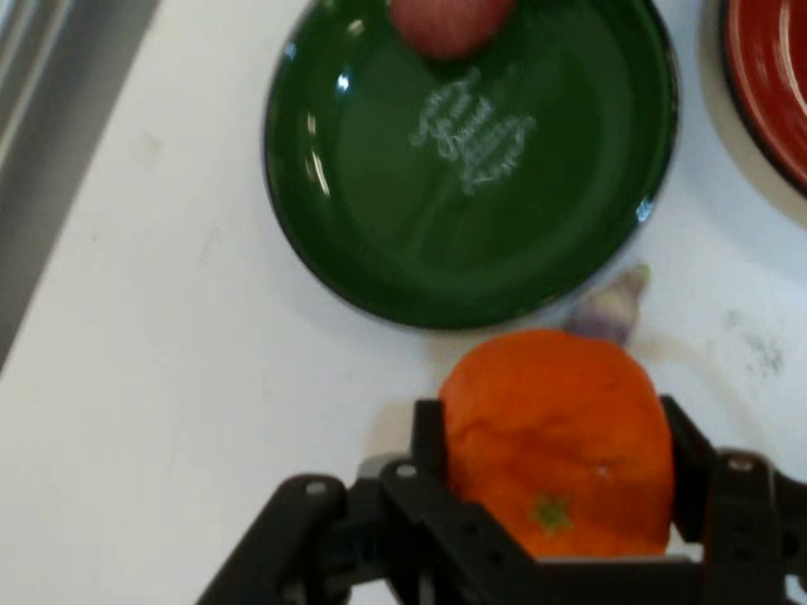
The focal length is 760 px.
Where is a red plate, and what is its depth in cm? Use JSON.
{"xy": [763, 30], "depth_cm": 36.6}
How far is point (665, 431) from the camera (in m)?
0.154
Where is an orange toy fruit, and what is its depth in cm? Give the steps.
Location: (559, 440)
Endpoints: (447, 445), (670, 441)
Span in the image = √((670 - 447)² + (445 - 441)²) = 223 px
Real span ≈ 4.5 cm
Depth = focal length × real span / span in the image = 760 × 4.5 / 223 = 15.3 cm
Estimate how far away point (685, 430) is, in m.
0.160
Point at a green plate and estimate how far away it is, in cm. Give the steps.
Location: (449, 194)
Endpoints: (266, 163), (666, 163)
Span in the image = 666 - 266 = 400 px
Real span ≈ 21.9 cm
Depth = focal length × real span / span in the image = 760 × 21.9 / 400 = 41.6 cm
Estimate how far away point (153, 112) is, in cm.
50.0
